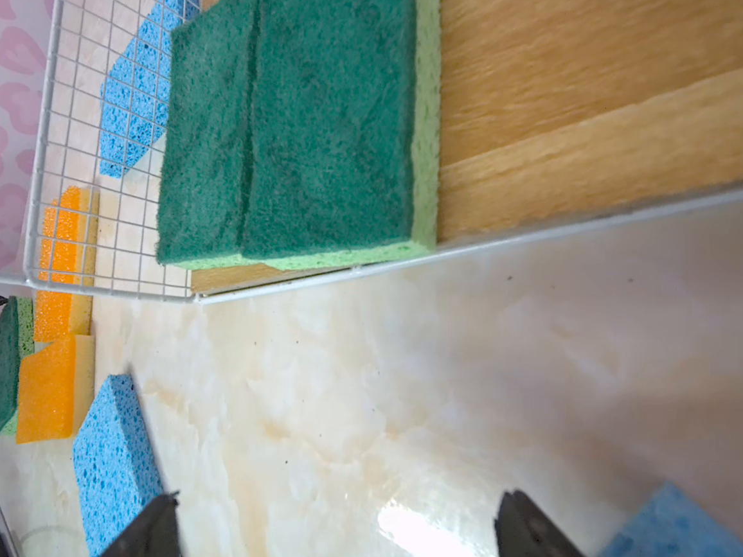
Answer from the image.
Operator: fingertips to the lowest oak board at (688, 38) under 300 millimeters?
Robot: Yes
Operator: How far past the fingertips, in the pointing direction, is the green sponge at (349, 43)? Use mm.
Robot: 94
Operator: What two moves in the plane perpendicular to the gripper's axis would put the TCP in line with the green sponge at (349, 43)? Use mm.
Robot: right by 6, up by 86
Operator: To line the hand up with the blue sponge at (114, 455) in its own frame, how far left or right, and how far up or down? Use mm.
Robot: left by 131, down by 122
